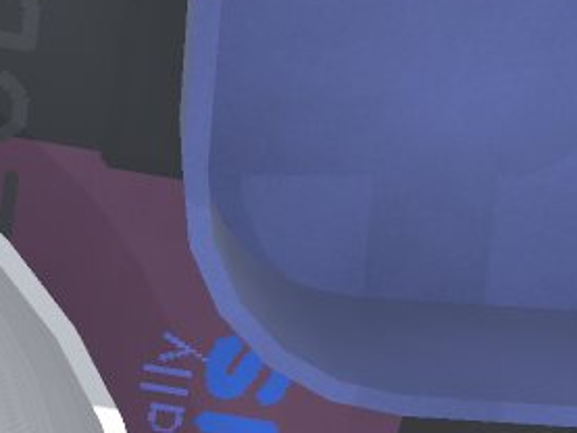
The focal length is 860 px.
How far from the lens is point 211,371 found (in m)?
0.17

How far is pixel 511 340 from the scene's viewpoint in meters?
0.15

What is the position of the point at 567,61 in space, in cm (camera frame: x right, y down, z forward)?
(4.7, -2.7, 15.9)

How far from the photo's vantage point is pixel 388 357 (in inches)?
5.52

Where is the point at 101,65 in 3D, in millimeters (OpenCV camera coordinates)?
(-33, -27, 151)

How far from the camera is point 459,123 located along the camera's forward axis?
0.16 m

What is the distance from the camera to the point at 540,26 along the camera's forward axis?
0.16 meters

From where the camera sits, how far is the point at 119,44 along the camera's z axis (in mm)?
150

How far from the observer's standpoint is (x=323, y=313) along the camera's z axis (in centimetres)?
15.2

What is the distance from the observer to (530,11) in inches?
6.12

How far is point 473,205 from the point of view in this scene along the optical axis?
164 mm
